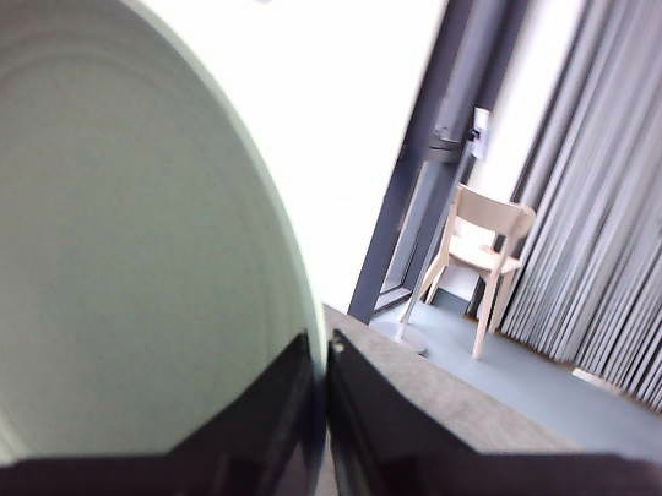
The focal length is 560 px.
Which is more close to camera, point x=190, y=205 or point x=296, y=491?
point x=296, y=491
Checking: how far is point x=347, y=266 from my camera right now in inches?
61.6 inches
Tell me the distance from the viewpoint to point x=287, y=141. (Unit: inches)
42.8 inches
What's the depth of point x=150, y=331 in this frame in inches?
6.7 inches
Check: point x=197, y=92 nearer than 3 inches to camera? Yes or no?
no
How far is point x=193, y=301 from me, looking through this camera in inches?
6.4 inches
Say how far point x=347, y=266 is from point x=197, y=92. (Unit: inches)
56.2 inches
